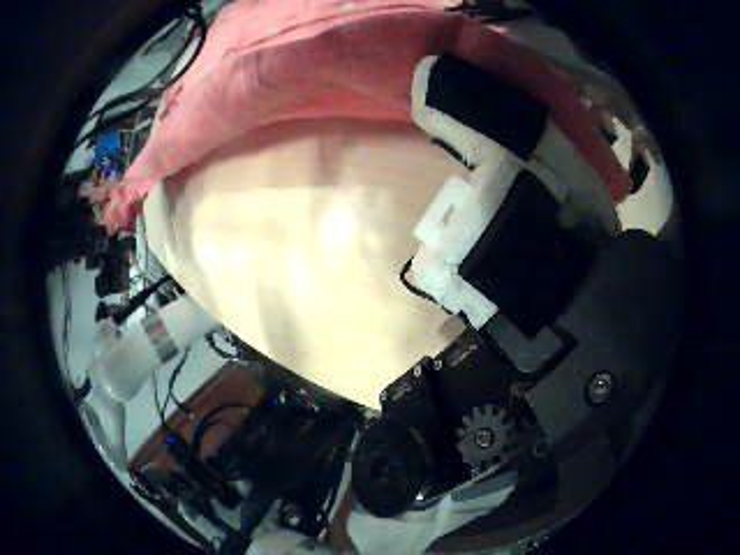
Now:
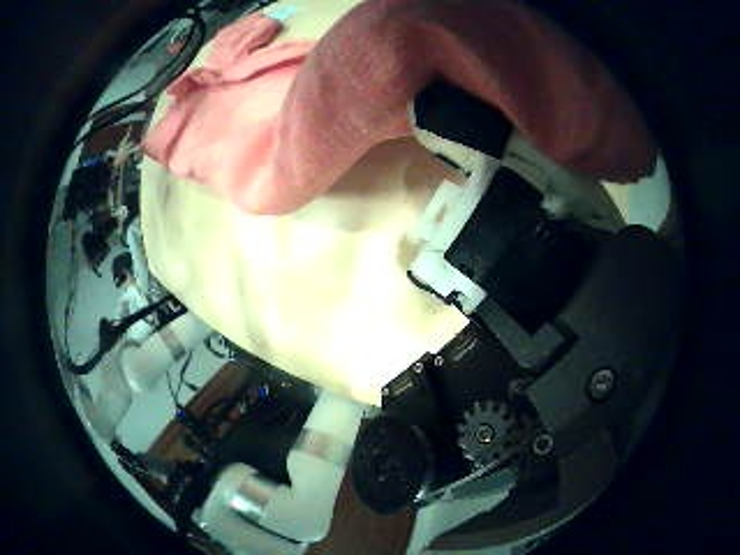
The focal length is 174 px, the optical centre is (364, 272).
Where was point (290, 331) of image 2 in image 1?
[374, 330]
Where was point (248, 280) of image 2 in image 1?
[293, 220]
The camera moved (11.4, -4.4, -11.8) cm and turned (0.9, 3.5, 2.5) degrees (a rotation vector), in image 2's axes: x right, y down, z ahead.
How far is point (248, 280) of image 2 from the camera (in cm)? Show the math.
Match in image 1: (293, 220)
Lens distortion: too large to triangulate
Depth by eye ≈ 23.0 cm
